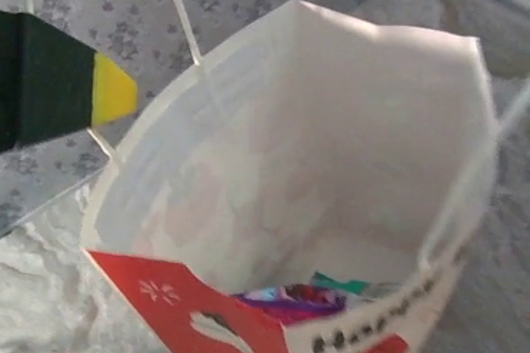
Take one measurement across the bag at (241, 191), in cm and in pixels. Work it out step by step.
Physical size ~ 18.8 cm
Opposite edges: (123, 141), (454, 282)
Size in pixels = sqrt((454 - 123)**2 + (282 - 141)**2) = 360 px
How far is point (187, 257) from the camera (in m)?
0.386
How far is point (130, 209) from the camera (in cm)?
31.1
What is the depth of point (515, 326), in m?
0.462
